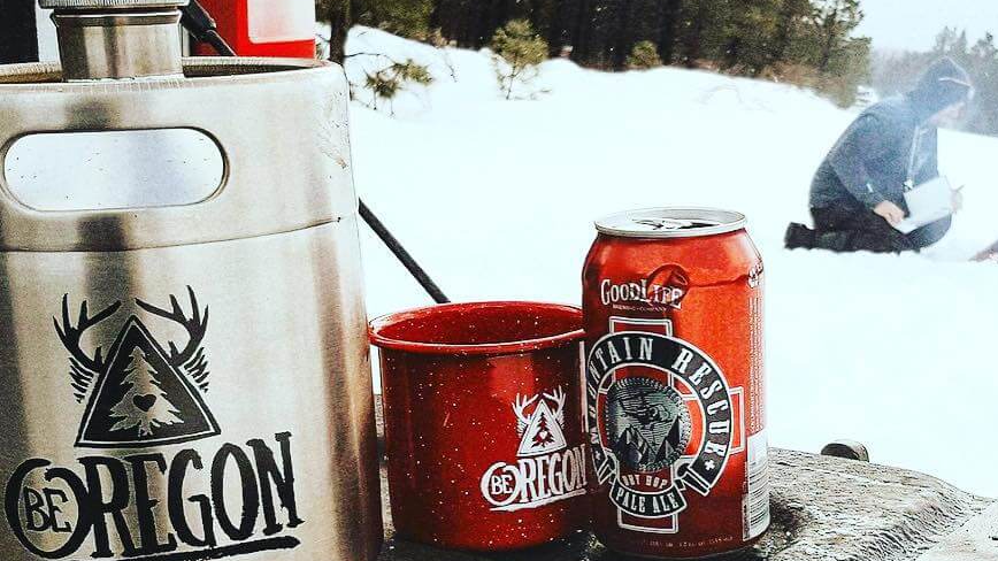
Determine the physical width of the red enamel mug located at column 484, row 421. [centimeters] 8.8
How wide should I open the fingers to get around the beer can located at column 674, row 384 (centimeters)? 6.1
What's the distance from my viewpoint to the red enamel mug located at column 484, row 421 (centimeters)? 77.1
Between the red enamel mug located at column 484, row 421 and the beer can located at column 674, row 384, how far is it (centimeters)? 7.0
